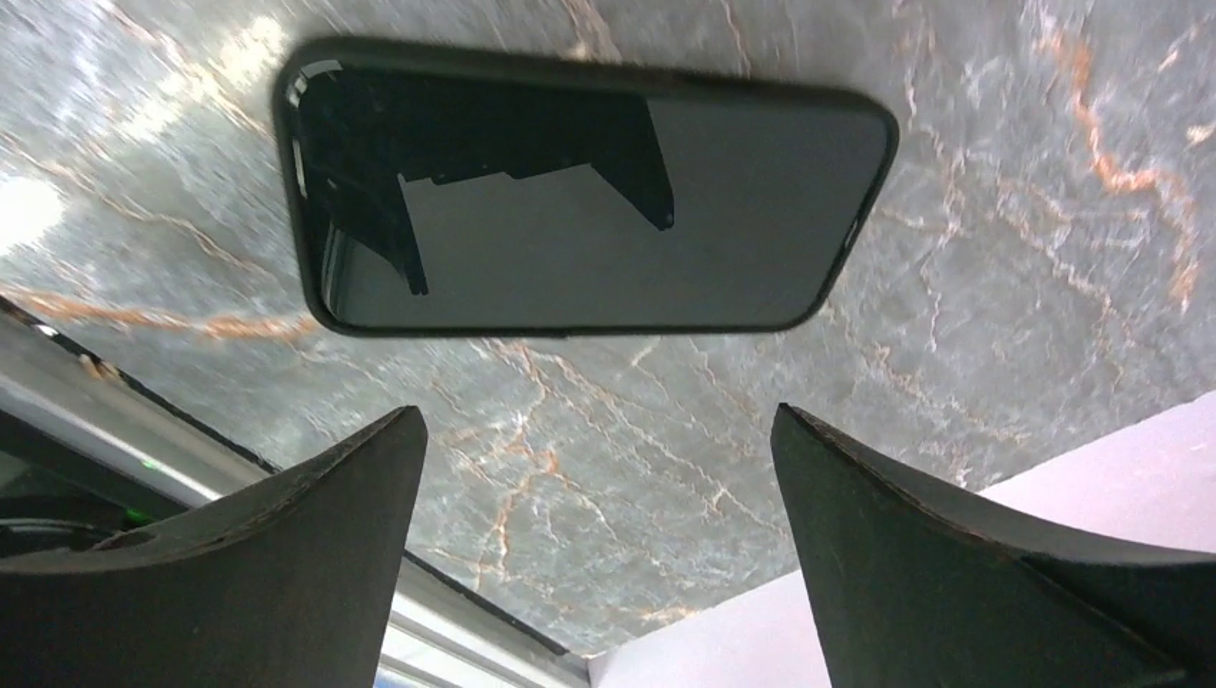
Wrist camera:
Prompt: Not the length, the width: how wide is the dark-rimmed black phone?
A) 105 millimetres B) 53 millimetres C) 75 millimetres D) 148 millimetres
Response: C

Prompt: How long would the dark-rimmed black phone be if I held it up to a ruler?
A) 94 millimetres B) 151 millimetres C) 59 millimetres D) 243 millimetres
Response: B

